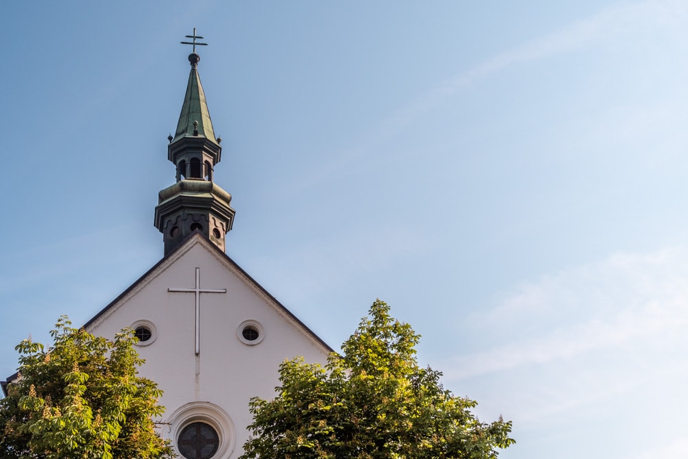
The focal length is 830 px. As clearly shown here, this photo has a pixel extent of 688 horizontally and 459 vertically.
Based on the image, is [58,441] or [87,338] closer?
[58,441]

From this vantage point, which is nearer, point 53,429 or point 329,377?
point 53,429

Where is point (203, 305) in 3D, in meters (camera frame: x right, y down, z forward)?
(-4.41, 2.39, 26.02)

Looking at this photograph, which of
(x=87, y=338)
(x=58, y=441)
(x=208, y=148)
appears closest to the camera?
(x=58, y=441)

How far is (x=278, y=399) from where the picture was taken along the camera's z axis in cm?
2033

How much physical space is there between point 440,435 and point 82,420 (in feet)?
25.4

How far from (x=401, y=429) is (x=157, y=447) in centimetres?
574

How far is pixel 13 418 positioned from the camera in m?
18.6

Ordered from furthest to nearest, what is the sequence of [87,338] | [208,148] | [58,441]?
[208,148] > [87,338] > [58,441]

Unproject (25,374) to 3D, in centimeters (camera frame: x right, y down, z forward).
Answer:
(-726, 331, 1892)

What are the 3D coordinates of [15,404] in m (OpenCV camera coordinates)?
(-7.46, 3.97, 18.84)

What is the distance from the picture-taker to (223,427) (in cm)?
2445

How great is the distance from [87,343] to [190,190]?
12.7 meters

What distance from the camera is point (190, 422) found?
2455 centimetres

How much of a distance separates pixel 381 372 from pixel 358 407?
1031 mm

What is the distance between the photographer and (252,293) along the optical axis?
26469 mm

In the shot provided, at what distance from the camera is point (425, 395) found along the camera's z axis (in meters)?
19.5

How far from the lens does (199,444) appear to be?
2444 centimetres

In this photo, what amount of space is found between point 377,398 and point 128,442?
5.70 m

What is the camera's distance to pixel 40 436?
56.7 ft

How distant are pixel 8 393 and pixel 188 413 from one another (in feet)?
20.6

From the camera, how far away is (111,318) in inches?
986
